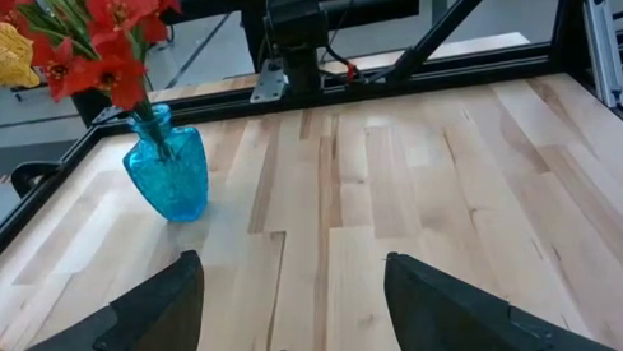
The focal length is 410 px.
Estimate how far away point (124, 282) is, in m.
0.420
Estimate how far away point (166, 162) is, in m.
0.433
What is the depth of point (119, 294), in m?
0.408
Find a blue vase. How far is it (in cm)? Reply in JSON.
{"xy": [166, 161], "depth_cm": 43.3}
